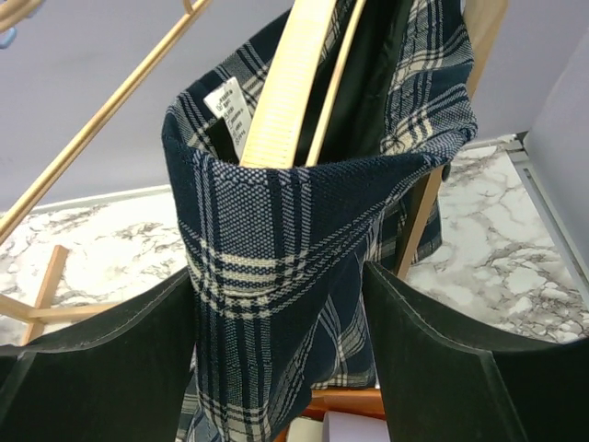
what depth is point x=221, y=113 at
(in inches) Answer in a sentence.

It's roughly 5.4 inches from the lens.

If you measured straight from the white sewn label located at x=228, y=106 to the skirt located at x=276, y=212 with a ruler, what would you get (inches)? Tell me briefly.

Around 2.7 inches, point to point.

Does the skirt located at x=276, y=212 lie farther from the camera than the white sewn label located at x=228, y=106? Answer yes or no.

no

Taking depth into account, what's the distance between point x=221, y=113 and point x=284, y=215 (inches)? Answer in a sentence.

They're about 2.6 inches apart.

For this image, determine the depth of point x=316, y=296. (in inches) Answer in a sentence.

The depth is 4.7 inches.

